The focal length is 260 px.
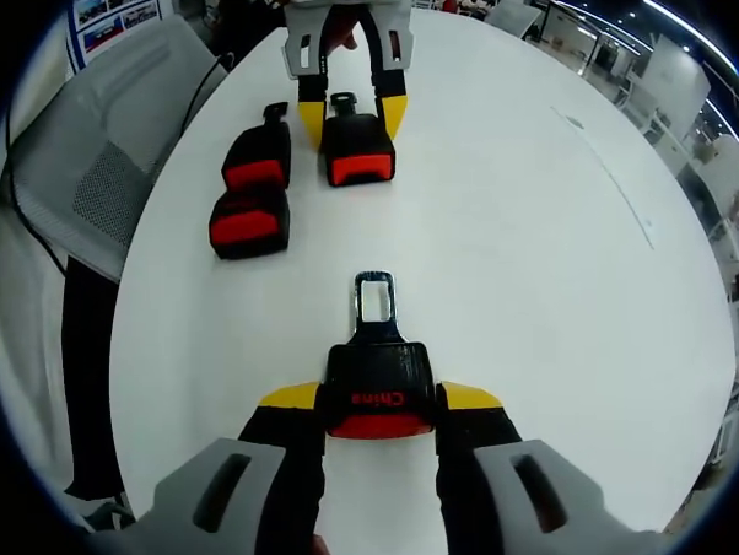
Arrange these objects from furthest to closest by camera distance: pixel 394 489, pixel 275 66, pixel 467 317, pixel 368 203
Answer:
pixel 275 66 > pixel 368 203 > pixel 467 317 > pixel 394 489

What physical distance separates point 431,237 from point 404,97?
115 mm

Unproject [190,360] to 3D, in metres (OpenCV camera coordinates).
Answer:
(-0.112, 0.052, 0.130)

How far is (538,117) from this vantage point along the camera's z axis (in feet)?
0.890

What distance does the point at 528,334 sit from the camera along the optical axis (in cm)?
14.6

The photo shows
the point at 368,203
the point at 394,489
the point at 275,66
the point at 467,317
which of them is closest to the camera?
the point at 394,489

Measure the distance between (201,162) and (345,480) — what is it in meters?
0.295

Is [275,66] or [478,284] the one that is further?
[275,66]

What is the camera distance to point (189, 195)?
0.619 feet

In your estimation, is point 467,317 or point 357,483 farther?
point 467,317

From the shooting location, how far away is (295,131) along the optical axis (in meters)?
0.223

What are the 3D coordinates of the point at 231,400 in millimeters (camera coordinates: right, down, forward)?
(-79, 71, 122)

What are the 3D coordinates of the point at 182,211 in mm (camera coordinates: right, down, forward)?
(-165, -58, 181)

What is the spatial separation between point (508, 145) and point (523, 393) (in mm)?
250

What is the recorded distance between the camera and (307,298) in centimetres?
15.2

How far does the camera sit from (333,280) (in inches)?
6.23

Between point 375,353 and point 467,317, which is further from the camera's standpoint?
point 467,317

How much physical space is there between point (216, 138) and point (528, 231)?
0.330 metres

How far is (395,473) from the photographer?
0.109 meters

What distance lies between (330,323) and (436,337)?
0.202 feet

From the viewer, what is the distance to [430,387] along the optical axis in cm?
11.3

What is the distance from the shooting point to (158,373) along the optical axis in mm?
122

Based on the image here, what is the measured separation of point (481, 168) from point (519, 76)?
38.3 cm
